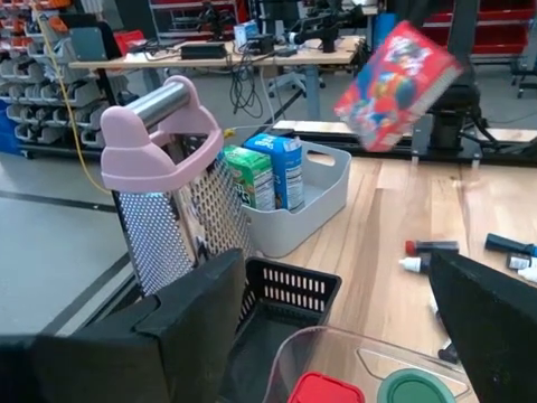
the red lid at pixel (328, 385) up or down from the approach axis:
down
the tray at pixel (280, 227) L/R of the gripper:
left
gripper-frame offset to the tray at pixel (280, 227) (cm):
left: 4.6, then down: 12.9, then forward: 32.8
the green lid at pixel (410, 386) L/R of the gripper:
right
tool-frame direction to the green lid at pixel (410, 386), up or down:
down
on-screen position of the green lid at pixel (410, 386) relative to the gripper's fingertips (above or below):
below
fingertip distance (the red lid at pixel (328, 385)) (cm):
17.2
